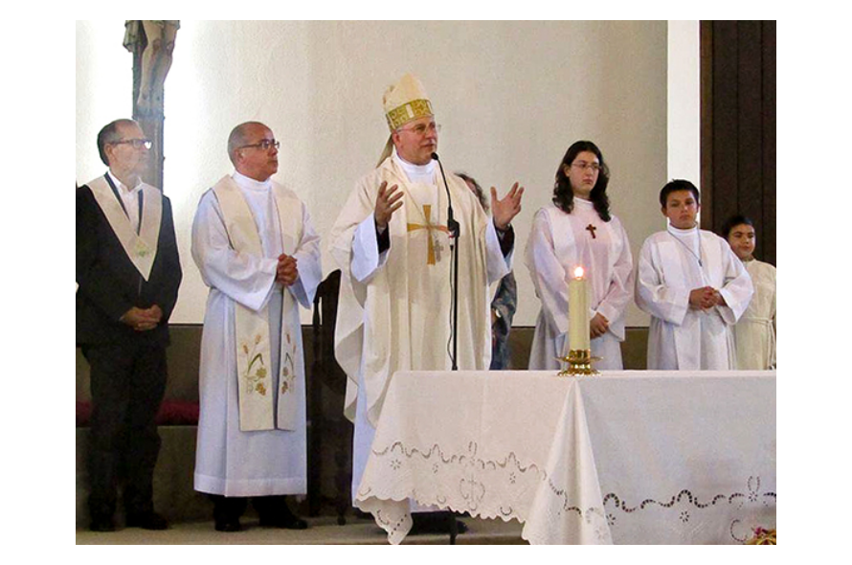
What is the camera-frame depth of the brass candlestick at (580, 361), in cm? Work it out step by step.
Opposite edges: (560, 360), (597, 358)
Physical size across the line of sight ≈ 9.7 cm
Apparent size = √((597 - 560)² + (360 - 358)²) = 37 px
Focal length ≈ 1250 px
Distance = focal length · physical size / apparent size = 1250 · 9.7 / 37 = 327.7 cm
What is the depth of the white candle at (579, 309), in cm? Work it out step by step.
Opposite edges: (579, 266), (579, 350)
Physical size across the line of sight ≈ 22.0 cm
Apparent size = 350 - 266 = 84 px
Distance = focal length · physical size / apparent size = 1250 · 22.0 / 84 = 327.4 cm
